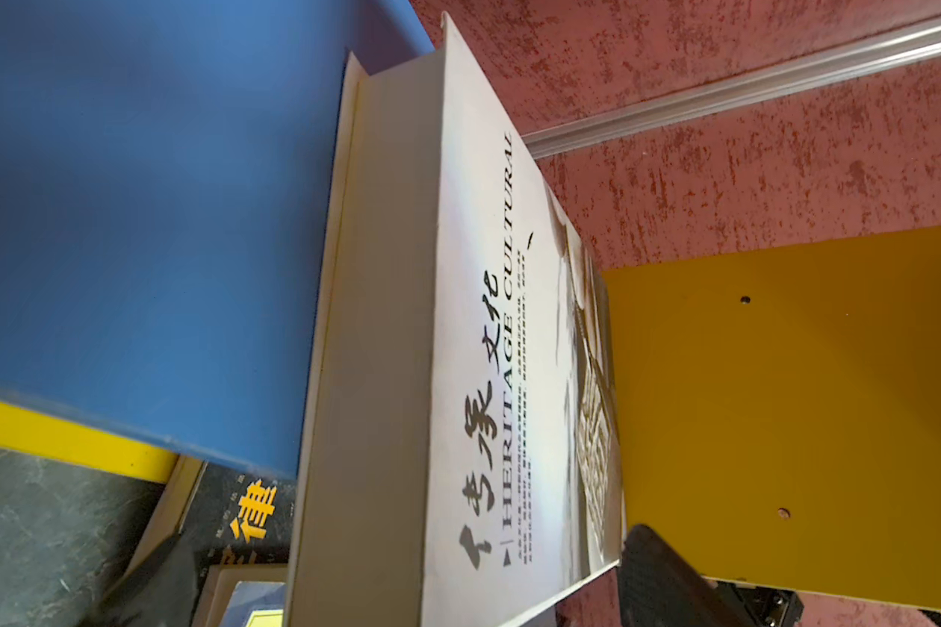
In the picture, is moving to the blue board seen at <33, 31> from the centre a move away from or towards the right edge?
away from
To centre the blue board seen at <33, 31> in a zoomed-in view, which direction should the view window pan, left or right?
left
